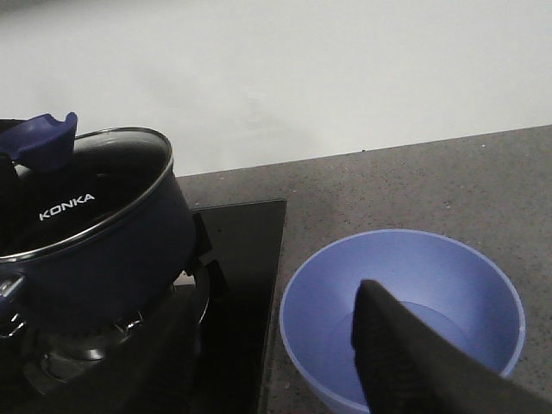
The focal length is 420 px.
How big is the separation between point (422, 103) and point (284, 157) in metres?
0.201

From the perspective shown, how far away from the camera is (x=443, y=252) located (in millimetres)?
330

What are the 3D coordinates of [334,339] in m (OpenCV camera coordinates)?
(0.044, 0.114, 0.341)

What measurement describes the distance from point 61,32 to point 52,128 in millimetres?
281

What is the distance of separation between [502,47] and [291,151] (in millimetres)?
293

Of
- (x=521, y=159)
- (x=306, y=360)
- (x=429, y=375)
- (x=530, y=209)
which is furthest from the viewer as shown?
(x=521, y=159)

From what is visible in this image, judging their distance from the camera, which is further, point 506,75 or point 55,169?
point 506,75

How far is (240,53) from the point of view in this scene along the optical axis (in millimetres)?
536

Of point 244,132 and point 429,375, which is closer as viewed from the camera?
point 429,375

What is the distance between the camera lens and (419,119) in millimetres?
573

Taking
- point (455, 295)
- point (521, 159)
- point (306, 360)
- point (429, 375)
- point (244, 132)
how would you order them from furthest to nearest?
1. point (244, 132)
2. point (521, 159)
3. point (455, 295)
4. point (306, 360)
5. point (429, 375)

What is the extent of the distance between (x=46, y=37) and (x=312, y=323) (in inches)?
19.30

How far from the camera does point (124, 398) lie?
0.064 m

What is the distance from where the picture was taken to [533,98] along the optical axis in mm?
551

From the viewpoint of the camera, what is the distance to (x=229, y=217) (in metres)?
0.525

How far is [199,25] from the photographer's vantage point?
0.521m

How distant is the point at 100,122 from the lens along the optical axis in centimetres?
60.4

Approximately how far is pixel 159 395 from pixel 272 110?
1.706 feet

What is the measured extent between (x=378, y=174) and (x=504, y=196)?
14.5 cm

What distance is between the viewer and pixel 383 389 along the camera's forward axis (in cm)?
9.3

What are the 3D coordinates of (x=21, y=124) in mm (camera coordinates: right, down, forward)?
(-202, -58, 333)

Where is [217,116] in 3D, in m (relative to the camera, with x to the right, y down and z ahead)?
(-0.085, -0.114, 0.585)

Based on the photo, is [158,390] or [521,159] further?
[521,159]
